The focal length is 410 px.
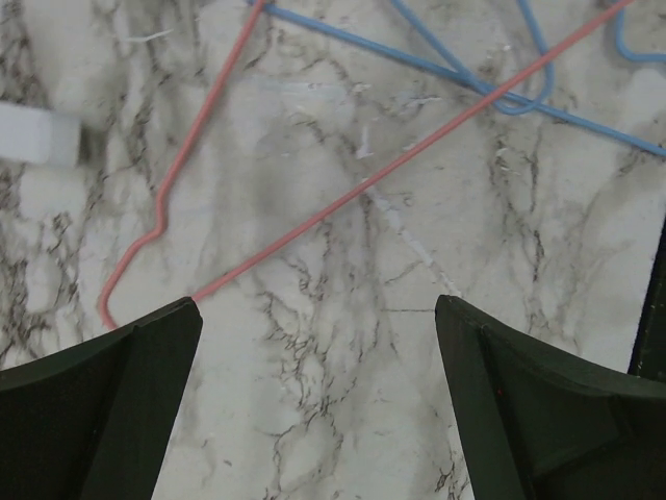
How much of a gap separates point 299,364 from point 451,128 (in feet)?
0.543

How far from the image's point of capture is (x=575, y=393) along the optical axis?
6.5 cm

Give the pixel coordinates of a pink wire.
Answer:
(313, 219)

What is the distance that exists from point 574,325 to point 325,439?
0.558ft

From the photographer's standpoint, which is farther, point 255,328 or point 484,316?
point 255,328

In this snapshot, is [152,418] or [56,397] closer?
[56,397]

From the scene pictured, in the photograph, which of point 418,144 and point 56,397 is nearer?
point 56,397

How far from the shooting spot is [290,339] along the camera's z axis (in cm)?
25.1

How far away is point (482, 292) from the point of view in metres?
0.242

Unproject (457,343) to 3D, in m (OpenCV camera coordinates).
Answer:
(0.037, 0.027, 0.126)

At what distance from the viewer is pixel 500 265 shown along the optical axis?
9.40 inches

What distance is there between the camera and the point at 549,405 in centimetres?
7.2

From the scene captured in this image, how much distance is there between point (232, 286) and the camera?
247 millimetres

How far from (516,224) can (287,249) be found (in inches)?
5.27

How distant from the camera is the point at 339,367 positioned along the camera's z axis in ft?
0.831

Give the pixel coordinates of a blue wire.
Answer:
(416,65)

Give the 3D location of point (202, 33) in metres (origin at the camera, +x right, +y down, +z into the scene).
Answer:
(-0.074, -0.122, 0.223)

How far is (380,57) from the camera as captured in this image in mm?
222

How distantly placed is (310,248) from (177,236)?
0.080 metres
